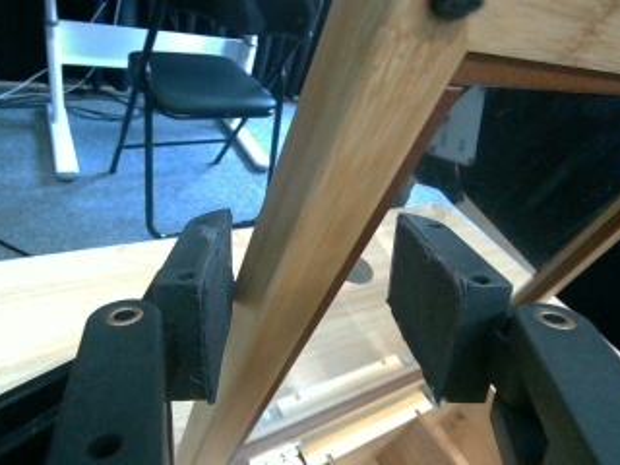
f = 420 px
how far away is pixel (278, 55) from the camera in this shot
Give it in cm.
199.7
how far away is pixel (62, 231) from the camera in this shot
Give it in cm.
115.1
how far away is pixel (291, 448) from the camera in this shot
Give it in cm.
22.1
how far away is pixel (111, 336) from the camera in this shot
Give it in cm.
6.2
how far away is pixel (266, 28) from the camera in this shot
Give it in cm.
104.2
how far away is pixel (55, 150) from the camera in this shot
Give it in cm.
133.8
